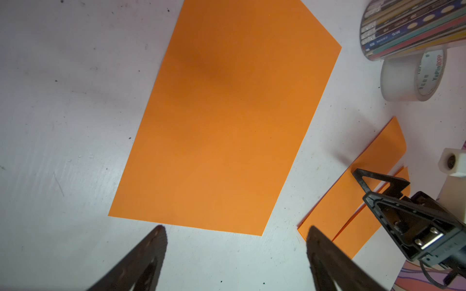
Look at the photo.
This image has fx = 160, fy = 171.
[request] If the robot picked up the paper @ (361, 227) and carried it over to the tape roll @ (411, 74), would it move up or down in the image?
[reply] up
[request] If we want the gripper farther from the tape roll, do we nudge it right or left?
[reply] left
[request] Determine whether the paper @ (361, 227) must move left or right to become horizontally centred in the image.
[reply] left
[request] quick depth q: does the paper @ (361, 227) need to go farther from the cam or closer to the cam to get to the tape roll?
[reply] closer
